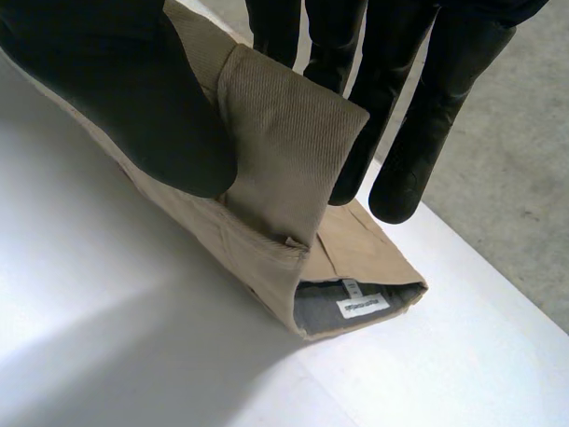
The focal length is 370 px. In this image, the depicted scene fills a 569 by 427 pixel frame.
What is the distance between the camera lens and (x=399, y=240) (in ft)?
1.708

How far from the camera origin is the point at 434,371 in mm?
336

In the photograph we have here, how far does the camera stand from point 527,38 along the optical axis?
585 mm

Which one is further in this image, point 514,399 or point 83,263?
point 514,399

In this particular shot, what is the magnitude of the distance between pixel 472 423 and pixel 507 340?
20.4cm

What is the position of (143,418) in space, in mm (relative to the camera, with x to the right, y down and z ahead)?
(-69, 100, 178)

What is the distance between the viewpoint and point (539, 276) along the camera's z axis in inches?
25.57

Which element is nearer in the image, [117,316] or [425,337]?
[117,316]

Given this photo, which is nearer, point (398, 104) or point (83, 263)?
point (83, 263)

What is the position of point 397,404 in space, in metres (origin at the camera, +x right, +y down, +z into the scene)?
(0.087, 0.147, 0.282)

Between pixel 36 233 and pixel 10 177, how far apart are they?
0.050 metres

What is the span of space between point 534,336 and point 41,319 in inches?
24.41

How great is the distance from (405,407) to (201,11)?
861mm

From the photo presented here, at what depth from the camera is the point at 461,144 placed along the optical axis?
665 mm

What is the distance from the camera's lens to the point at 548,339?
22.31 inches

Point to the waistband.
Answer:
[265, 254]

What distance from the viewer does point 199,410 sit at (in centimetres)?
19.5

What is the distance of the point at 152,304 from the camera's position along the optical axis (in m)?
0.225
